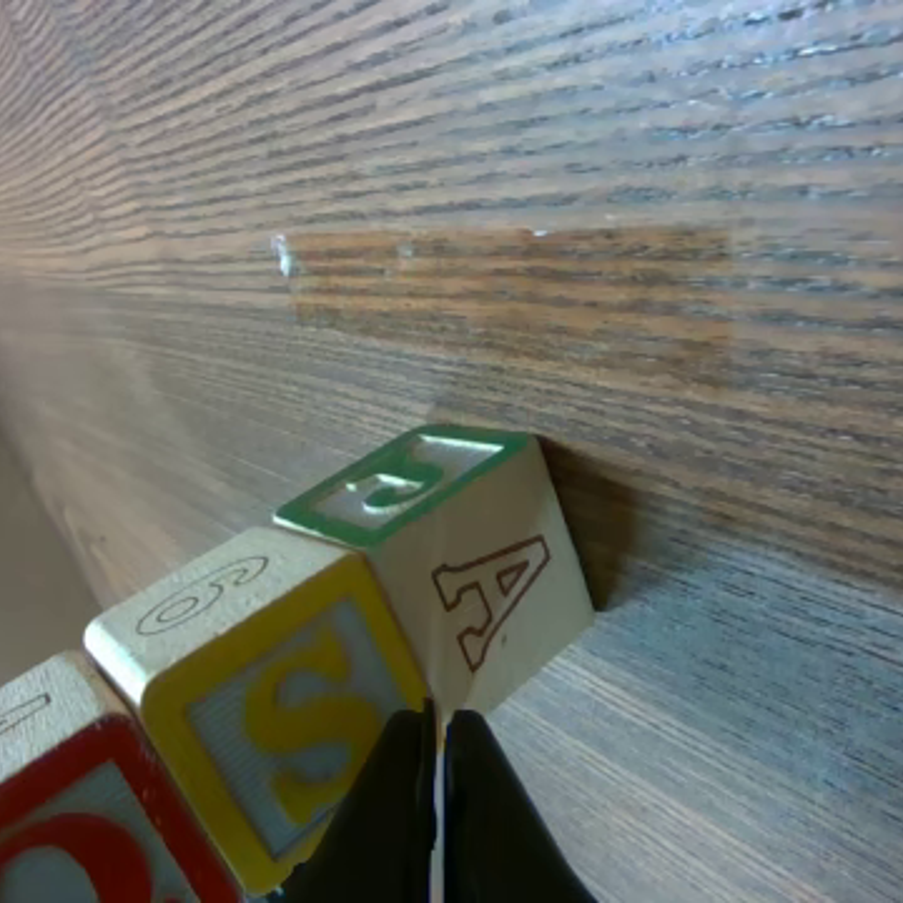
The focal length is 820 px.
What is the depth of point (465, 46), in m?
0.088
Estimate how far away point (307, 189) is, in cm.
12.8
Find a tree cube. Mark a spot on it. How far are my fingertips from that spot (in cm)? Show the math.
Where the fingertips would meet: at (437, 747), depth ~ 9.5 cm
Tree cube: at (254, 655), depth ~ 8.8 cm
Ahead = object depth - fingertip depth = 8.8 - 9.5 = -0.7 cm
Right of the fingertips ~ -2.0 cm
Down from the fingertips ~ -1.3 cm
Distance = sqrt(ahead**2 + right**2 + down**2) = sqrt((-0.7)**2 + (-2.0)**2 + (-1.3)**2) = 2.5 cm
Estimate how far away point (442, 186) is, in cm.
10.2
